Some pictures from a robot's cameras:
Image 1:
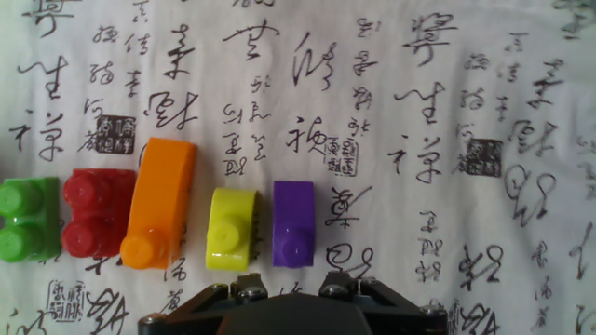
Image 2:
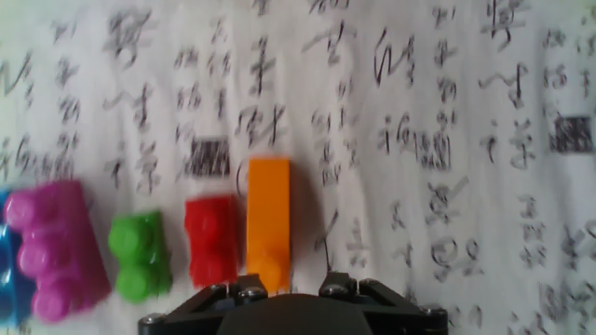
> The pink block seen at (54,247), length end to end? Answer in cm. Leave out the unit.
9.0
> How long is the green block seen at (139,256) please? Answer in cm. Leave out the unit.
6.1
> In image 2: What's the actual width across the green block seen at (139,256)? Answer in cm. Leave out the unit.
3.5
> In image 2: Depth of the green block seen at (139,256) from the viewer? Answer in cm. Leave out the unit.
30.7
